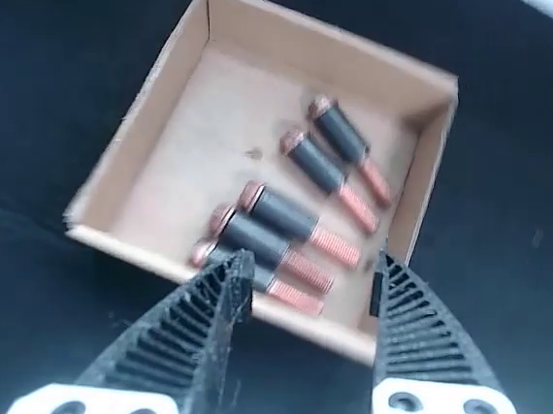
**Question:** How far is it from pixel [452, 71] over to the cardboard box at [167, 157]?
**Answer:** 8.5 inches.

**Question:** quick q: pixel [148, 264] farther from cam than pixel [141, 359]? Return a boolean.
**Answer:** True

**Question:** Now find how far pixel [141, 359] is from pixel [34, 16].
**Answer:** 11.7 inches.

